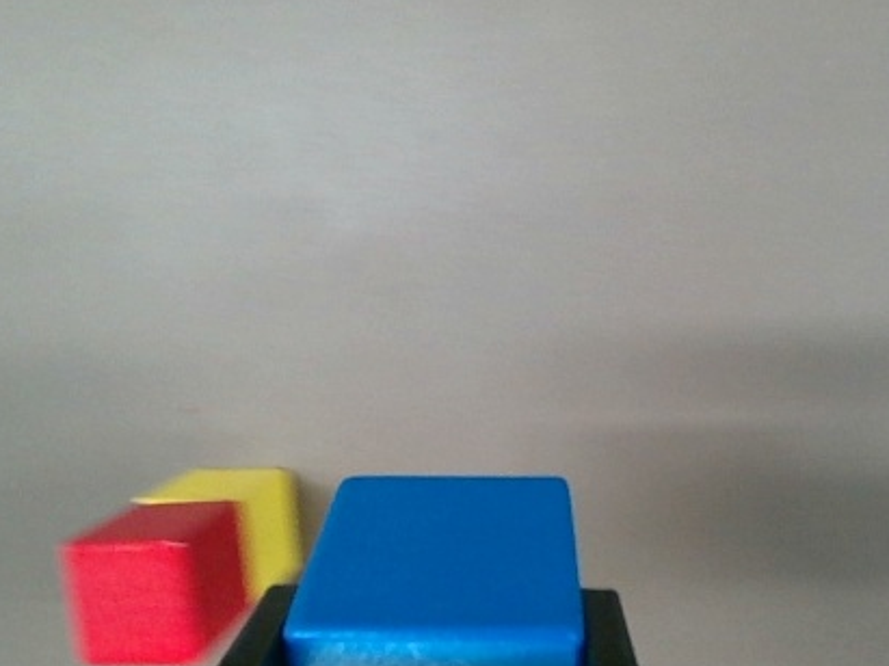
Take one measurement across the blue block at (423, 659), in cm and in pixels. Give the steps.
True size ≈ 4.6 cm
Opposite edges: (290, 656), (579, 663)
Apparent size = √((579 - 290)² + (663 - 656)²) = 289 px
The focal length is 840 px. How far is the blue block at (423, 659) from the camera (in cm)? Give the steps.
Distance = focal length × true size / apparent size = 840 × 4.6 / 289 = 13.4 cm
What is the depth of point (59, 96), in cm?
38.7
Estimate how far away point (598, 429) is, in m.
0.373
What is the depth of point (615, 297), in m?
0.364
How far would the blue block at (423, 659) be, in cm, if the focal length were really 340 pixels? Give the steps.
Distance = focal length × true size / apparent size = 340 × 4.6 / 289 = 5.4 cm
